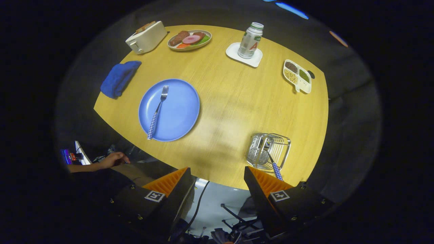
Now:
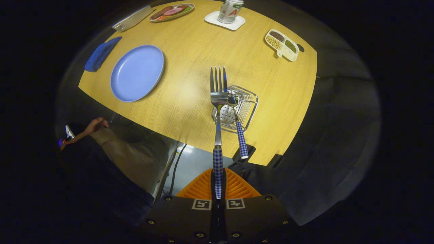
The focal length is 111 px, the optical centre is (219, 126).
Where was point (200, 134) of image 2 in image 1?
[234, 173]
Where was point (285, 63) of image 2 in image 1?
[303, 97]
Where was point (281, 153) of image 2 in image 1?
[305, 180]
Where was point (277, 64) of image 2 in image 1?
[296, 100]
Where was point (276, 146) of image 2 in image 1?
[300, 175]
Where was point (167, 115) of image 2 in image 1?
[203, 157]
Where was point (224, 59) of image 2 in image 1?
[252, 102]
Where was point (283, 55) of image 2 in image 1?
[301, 89]
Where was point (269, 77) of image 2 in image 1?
[292, 114]
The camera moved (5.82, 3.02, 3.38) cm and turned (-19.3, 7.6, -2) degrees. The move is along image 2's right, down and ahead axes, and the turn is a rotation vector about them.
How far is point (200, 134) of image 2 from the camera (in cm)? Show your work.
In image 1: (234, 173)
Lens distortion: too large to triangulate
Depth ~ 33.1 cm
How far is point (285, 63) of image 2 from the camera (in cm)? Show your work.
In image 1: (303, 97)
Lens distortion: too large to triangulate
Depth ~ 30.2 cm
